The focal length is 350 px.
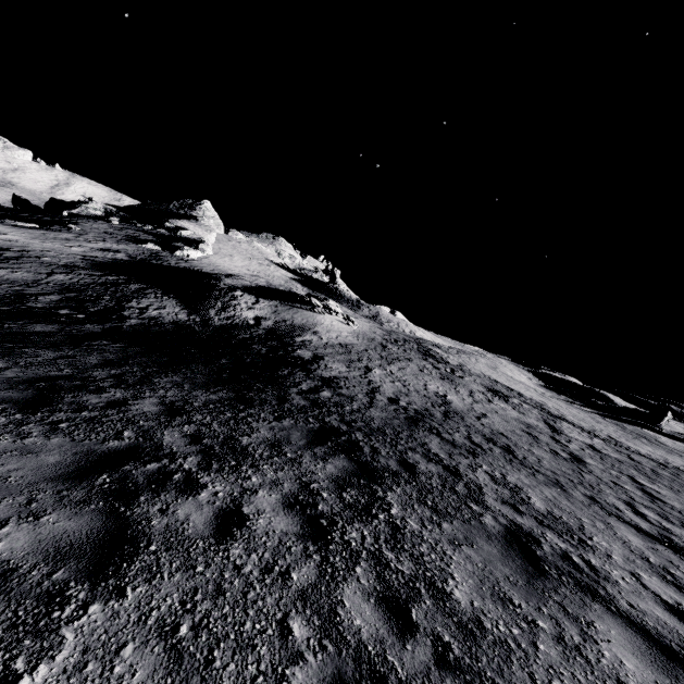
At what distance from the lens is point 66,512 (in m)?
3.52

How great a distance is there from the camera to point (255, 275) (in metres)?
52.3

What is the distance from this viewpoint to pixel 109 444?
16.6 ft

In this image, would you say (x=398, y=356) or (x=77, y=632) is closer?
(x=77, y=632)

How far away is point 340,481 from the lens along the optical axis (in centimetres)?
577

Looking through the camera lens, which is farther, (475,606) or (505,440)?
(505,440)

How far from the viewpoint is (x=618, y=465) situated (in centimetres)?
1288

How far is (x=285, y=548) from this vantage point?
12.5 feet

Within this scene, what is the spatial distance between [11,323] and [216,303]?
40.9 ft

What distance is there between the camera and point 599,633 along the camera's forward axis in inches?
146

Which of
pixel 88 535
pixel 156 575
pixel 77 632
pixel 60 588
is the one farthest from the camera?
pixel 88 535

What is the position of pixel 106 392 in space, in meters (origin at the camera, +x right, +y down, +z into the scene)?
(-4.91, 1.05, 7.28)

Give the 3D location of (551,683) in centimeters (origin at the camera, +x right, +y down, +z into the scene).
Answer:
(178, 290, 295)

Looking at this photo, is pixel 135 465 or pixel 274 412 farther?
pixel 274 412

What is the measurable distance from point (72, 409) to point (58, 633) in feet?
14.9

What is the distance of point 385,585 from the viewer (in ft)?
11.9

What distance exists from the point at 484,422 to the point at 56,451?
43.8 ft

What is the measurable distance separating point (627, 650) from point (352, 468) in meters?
4.03

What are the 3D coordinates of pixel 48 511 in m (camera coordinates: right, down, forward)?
(-2.91, 1.68, 3.47)

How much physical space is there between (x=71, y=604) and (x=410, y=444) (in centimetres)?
709

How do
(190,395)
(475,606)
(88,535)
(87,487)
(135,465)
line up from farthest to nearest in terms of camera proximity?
(190,395) > (135,465) > (87,487) > (475,606) > (88,535)

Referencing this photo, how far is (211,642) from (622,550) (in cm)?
673

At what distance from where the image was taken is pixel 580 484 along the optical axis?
29.8 feet
